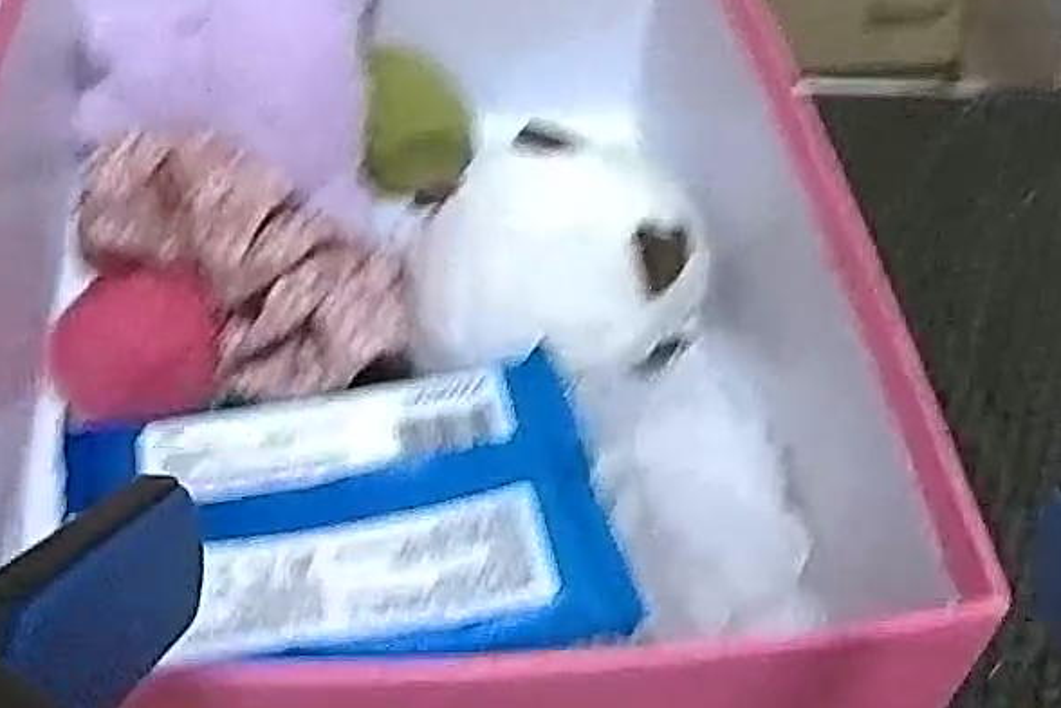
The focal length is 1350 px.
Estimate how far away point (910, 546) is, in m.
0.25
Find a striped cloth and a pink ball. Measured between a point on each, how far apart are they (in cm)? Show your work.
Striped cloth: pixel (264, 237), depth ≈ 33.1 cm
Pink ball: pixel (129, 345), depth ≈ 32.3 cm
Offset across the image ≈ 4.4 cm
Depth offset = 33.1 − 32.3 = 0.8 cm
Distance = √(offset across the image² + depth offset²) = √(4.4² + 0.8²) = 4.5 cm
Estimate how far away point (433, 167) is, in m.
0.43
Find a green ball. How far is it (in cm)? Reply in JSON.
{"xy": [417, 129], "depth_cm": 42.8}
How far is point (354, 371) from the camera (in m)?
0.33
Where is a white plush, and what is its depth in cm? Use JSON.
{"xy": [589, 255], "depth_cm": 34.0}
